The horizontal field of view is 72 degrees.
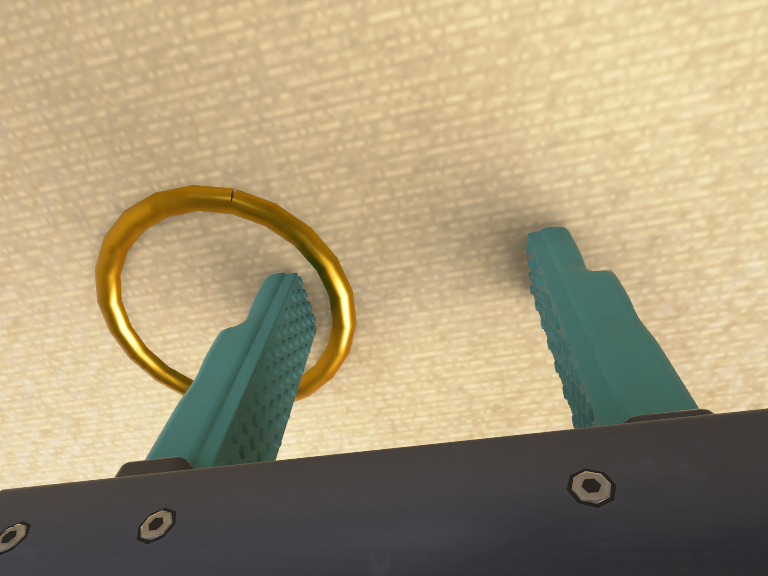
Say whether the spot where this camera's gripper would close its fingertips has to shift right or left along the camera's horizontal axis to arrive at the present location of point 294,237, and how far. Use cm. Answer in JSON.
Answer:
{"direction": "left", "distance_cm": 3.2}

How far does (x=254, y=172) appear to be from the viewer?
135mm

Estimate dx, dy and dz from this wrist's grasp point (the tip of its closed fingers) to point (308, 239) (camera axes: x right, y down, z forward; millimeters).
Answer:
(-29, -9, -12)

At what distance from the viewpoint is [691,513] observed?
0.167 feet

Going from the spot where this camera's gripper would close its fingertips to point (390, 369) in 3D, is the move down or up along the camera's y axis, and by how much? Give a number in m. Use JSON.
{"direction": "down", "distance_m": 0.028}

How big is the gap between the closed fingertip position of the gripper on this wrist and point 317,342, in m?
0.036

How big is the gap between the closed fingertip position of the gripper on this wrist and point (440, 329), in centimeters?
1.7

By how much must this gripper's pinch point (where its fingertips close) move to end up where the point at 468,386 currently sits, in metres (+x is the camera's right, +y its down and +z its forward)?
(0.017, 0.034, 0.013)

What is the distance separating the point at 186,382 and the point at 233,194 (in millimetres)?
68

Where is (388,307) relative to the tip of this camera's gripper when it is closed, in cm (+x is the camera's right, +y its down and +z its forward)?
(-0.8, 0.9, 0.0)

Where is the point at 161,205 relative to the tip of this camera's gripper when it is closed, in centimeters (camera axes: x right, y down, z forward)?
(-6.7, -1.8, -1.4)

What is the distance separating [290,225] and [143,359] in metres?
0.069

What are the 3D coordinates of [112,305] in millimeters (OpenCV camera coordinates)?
(-80, 5, 156)

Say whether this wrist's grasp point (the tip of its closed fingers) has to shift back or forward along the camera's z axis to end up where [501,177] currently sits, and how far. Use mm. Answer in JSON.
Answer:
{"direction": "back", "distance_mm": 21}

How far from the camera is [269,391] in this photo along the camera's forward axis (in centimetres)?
11.6

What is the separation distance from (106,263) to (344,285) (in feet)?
0.218

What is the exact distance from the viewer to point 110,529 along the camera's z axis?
0.065m

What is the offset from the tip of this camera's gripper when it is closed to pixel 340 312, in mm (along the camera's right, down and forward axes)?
(-21, 10, -1)

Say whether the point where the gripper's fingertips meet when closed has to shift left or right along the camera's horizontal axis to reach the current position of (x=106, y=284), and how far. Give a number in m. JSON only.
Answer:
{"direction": "left", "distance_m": 0.088}

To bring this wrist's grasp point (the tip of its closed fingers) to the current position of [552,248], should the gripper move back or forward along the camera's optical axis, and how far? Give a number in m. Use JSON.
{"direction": "back", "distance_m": 0.026}
